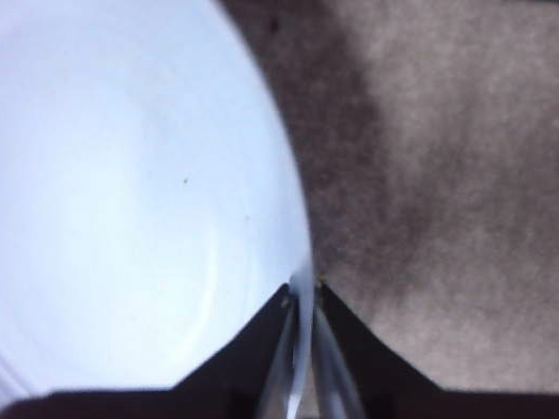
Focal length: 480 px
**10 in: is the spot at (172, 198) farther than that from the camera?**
no

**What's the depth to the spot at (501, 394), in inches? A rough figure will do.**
~2 in

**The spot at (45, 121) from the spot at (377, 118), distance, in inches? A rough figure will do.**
~5 in

